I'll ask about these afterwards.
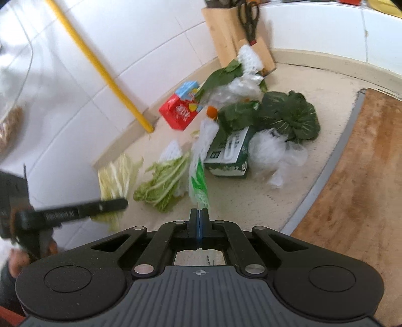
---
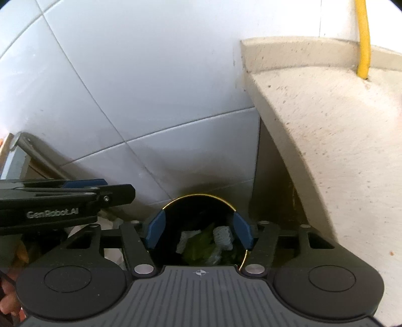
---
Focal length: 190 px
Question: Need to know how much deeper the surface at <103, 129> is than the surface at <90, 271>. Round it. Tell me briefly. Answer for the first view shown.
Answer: That's about 40 cm.

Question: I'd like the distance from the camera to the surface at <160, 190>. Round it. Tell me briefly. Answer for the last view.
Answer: Depth: 42 cm.

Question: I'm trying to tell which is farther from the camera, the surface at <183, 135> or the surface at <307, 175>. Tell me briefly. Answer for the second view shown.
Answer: The surface at <183, 135> lies farther out.

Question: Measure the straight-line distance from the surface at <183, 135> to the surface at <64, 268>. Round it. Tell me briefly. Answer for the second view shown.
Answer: That's roughly 26 cm.

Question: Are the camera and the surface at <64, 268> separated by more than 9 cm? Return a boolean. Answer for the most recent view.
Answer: False

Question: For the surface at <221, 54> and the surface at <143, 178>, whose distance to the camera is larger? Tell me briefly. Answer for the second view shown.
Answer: I'd go with the surface at <143, 178>.

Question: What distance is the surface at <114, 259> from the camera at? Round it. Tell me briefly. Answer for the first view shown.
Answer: Somewhere near 6 cm.

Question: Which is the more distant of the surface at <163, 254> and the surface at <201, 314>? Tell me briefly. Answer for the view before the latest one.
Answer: The surface at <163, 254> is further.

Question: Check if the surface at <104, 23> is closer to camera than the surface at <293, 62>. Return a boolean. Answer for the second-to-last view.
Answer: True

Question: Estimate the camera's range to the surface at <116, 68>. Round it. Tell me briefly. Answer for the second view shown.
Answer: Approximately 18 cm.

